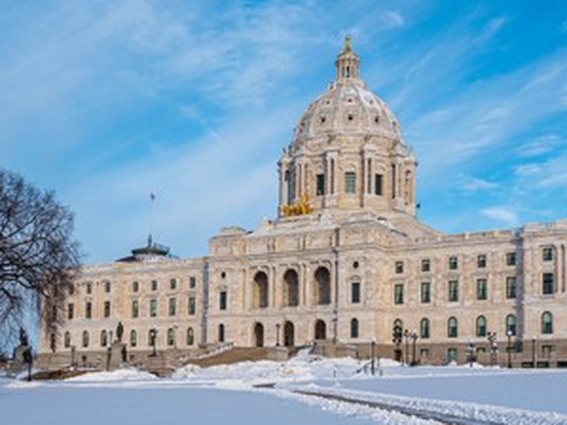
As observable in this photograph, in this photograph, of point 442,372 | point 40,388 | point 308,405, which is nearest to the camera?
point 308,405

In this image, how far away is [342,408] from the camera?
3090 cm

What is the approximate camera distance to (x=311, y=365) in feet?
249

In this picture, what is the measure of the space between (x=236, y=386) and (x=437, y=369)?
23.4m

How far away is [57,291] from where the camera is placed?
53559 mm

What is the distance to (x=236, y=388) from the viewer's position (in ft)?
164

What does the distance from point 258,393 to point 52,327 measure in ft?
60.1

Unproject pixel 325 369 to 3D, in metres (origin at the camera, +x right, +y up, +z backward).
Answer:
(2.72, -10.26, -72.43)

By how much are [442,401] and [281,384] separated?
20.6m

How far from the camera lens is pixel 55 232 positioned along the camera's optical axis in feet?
177

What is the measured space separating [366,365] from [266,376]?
351 inches

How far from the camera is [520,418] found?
90.5 ft

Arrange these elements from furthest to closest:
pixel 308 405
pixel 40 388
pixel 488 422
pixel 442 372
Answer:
pixel 442 372
pixel 40 388
pixel 308 405
pixel 488 422

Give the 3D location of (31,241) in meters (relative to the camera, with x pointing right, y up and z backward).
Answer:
(-12.23, -1.43, -52.76)

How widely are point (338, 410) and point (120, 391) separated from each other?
16556 mm

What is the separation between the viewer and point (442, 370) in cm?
6913

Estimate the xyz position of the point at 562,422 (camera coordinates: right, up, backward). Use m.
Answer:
(6.41, -4.83, -25.76)

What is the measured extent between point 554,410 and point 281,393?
1481 centimetres

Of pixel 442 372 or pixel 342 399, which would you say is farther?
pixel 442 372

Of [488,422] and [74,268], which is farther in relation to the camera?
[74,268]

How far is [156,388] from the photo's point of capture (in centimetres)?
4955

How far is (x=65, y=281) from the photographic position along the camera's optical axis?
5395 centimetres
